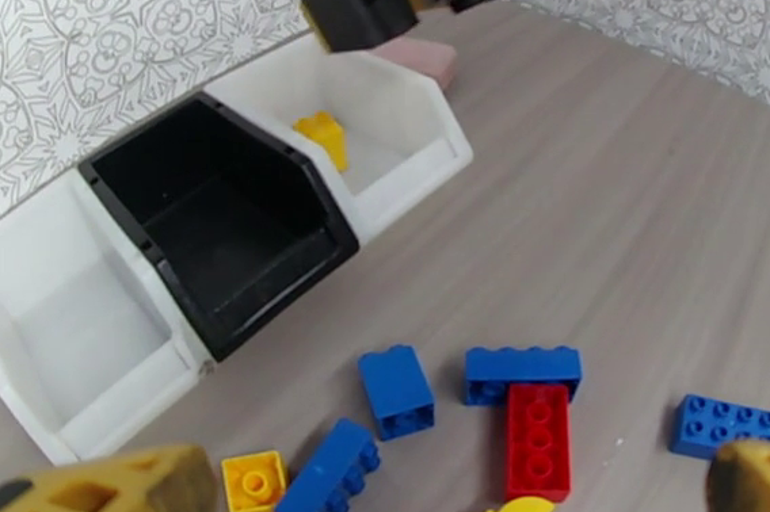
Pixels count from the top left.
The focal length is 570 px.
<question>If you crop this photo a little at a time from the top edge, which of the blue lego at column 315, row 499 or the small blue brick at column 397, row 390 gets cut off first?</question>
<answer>the small blue brick</answer>
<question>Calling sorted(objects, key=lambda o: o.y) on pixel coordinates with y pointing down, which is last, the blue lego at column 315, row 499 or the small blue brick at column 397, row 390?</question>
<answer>the blue lego</answer>
